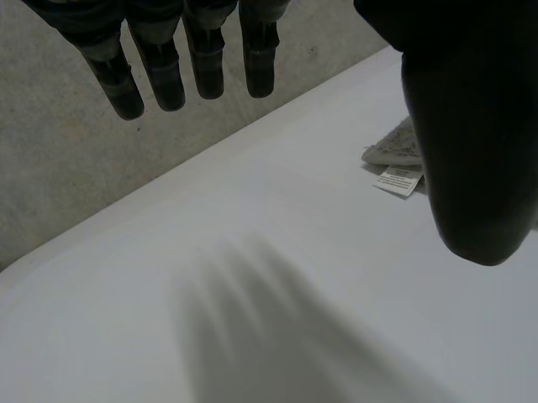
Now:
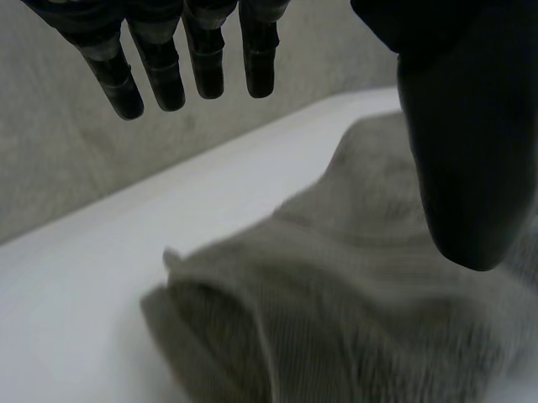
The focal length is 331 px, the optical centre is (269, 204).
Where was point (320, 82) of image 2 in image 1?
out of view
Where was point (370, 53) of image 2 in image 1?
out of view
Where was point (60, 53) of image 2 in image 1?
out of view
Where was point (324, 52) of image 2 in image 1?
out of view
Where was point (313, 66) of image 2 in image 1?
out of view
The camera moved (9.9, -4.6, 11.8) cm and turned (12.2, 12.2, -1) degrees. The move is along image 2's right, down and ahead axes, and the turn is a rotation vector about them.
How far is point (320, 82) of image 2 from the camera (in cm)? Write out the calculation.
Match in image 1: out of view, so can't triangulate
Depth by eye ≈ 91.0 cm
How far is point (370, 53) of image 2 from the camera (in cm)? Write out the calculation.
Match in image 1: out of view, so can't triangulate
Depth by eye ≈ 101.7 cm
